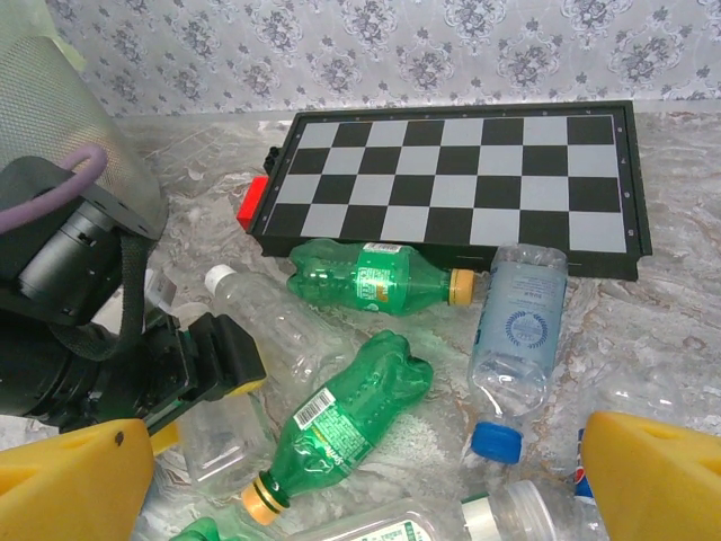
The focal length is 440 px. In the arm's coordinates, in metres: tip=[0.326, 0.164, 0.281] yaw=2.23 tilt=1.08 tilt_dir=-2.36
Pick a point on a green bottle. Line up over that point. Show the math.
Green bottle: at (331, 433)
Going straight down, the gripper lands at: (453, 538)
Offset right in the image: about -0.070 m
Offset up in the image: about 0.060 m
Image right, in the arm's axes = (cos(yaw), sin(yaw)) = (cos(2.23), sin(2.23)) = (-0.612, 0.790)
Image up, in the arm's axes = (-sin(yaw), cos(yaw)) = (-0.790, -0.612)
Move = offset right * image right + offset up * image up = -0.070 * (-0.612, 0.790) + 0.060 * (-0.790, -0.612) = (-0.005, -0.092) m
New position = tip + move = (0.326, 0.164) + (-0.005, -0.092) = (0.321, 0.072) m
Distance to move = sqrt((-0.005)^2 + (-0.092)^2) = 0.092 m
Lined up before the move (within 0.02 m)? 0.092 >= 0.02, so no
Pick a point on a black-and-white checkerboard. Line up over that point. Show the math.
Black-and-white checkerboard: at (462, 179)
Going straight down, the gripper lands at: (453, 538)
Offset right in the image: about 0.051 m
Offset up in the image: about 0.285 m
Image right, in the arm's axes = (cos(yaw), sin(yaw)) = (cos(2.23), sin(2.23)) = (-0.612, 0.790)
Image up, in the arm's axes = (-sin(yaw), cos(yaw)) = (-0.790, -0.612)
Move = offset right * image right + offset up * image up = 0.051 * (-0.612, 0.790) + 0.285 * (-0.790, -0.612) = (-0.256, -0.134) m
New position = tip + move = (0.326, 0.164) + (-0.256, -0.134) = (0.070, 0.030) m
Distance to move = sqrt((-0.256)^2 + (-0.134)^2) = 0.289 m
Lined up before the move (within 0.02 m)? 0.289 >= 0.02, so no
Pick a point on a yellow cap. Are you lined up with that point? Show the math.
Yellow cap: at (462, 276)
Going straight down, the gripper lands at: (453, 538)
Offset right in the image: about 0.035 m
Offset up in the image: about 0.177 m
Image right, in the arm's axes = (cos(yaw), sin(yaw)) = (cos(2.23), sin(2.23)) = (-0.612, 0.790)
Image up, in the arm's axes = (-sin(yaw), cos(yaw)) = (-0.790, -0.612)
Move = offset right * image right + offset up * image up = 0.035 * (-0.612, 0.790) + 0.177 * (-0.790, -0.612) = (-0.161, -0.081) m
New position = tip + move = (0.326, 0.164) + (-0.161, -0.081) = (0.165, 0.083) m
Distance to move = sqrt((-0.161)^2 + (-0.081)^2) = 0.180 m
Lined up (within 0.02 m)? 0.180 >= 0.02, so no
